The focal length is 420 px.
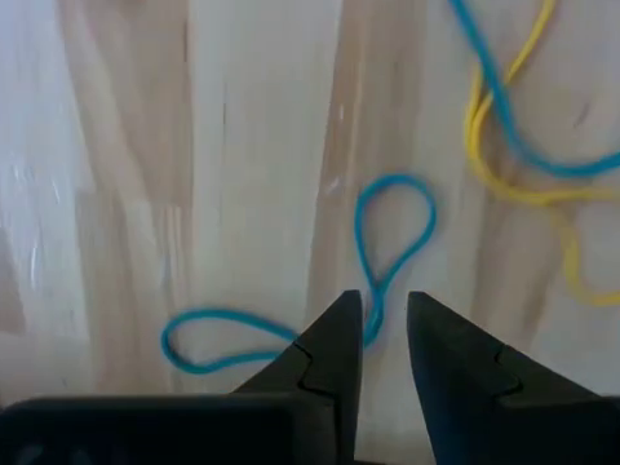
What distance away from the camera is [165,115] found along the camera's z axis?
0.460 feet

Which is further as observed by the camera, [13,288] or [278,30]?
[13,288]

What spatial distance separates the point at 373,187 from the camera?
0.139 metres

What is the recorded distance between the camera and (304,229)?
149 mm

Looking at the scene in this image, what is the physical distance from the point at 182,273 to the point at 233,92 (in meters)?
0.070

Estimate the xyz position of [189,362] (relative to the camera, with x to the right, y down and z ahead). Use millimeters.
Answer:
(-50, 55, 180)

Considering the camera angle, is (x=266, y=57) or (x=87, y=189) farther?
(x=87, y=189)

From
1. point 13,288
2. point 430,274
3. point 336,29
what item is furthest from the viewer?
point 13,288

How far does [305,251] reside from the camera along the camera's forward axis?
0.499ft

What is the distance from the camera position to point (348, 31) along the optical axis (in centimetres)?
12.2

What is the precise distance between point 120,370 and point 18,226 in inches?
2.78

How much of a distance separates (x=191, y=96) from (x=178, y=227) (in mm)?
47

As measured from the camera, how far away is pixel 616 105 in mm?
119

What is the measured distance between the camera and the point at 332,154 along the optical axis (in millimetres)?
137

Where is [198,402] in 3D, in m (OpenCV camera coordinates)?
(-0.009, 0.014, 0.036)

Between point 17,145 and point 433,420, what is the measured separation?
158mm

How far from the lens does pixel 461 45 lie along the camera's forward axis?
0.119m
